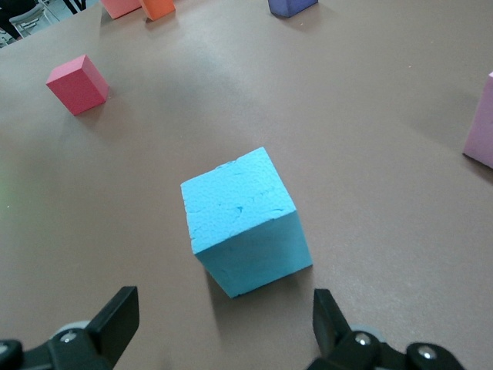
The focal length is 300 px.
how much do we shift the wrist sideways to center the fingers on the block
Use m.
right by 0.009 metres

Vertically, in the gripper's view, how far is the block from the jaws' center line? Use m.
up by 0.041 metres

